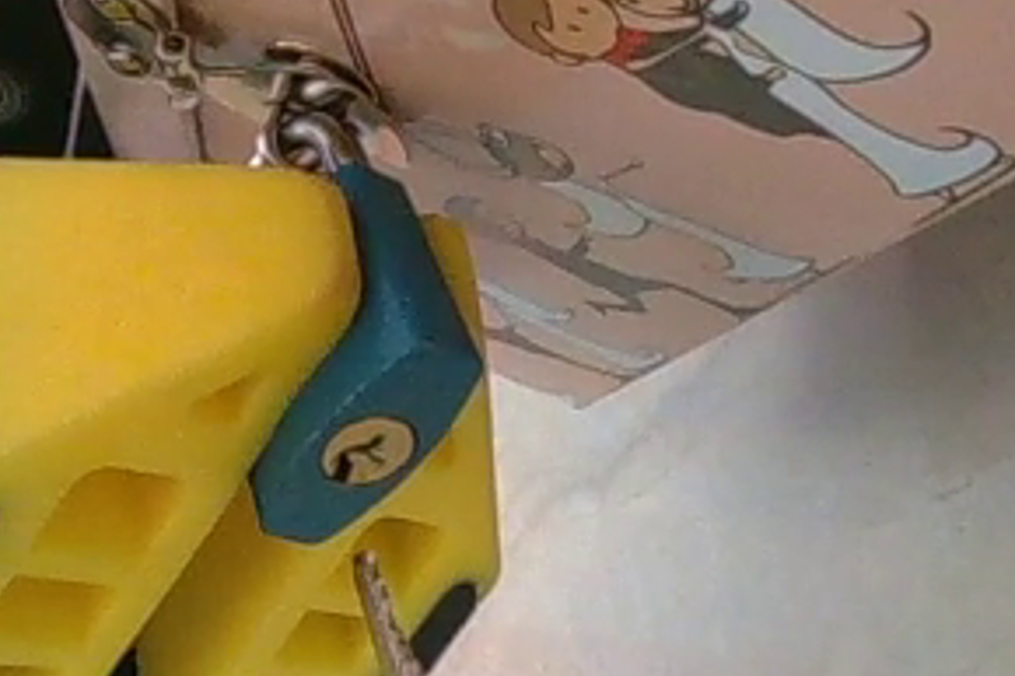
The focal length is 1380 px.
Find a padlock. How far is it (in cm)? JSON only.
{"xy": [376, 394], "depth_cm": 11.2}
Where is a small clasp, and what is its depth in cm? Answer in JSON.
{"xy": [250, 75], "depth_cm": 13.7}
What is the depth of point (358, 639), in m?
0.140
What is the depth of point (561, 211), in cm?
14.5
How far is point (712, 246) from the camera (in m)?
0.139
